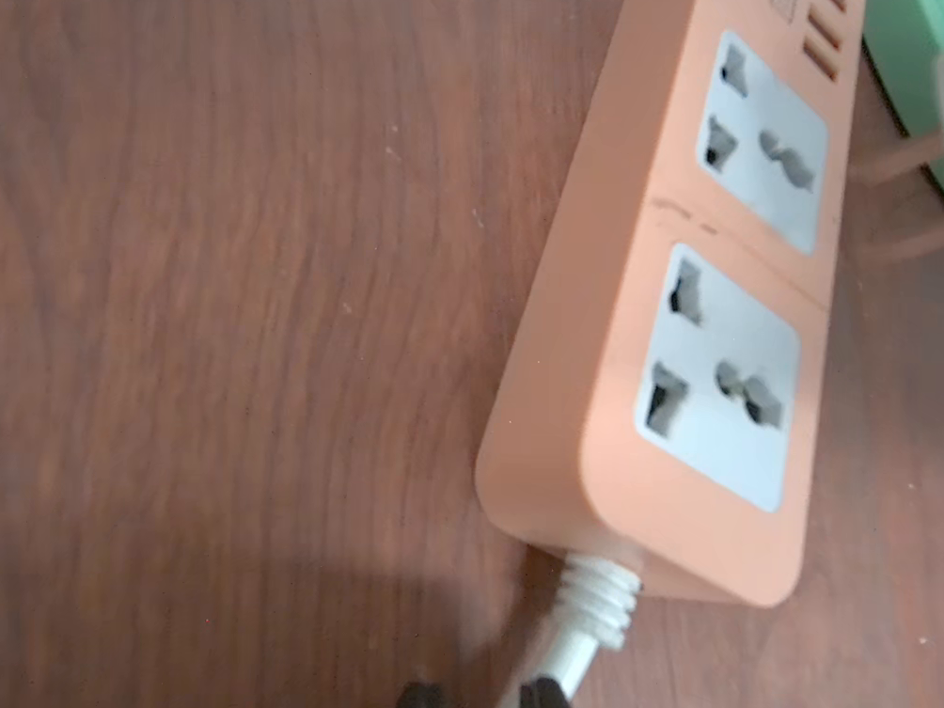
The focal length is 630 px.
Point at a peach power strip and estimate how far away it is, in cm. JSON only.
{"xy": [648, 440], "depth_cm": 9.1}
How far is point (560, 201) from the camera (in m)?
0.129
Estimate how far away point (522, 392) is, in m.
0.107
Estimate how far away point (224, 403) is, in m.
0.091
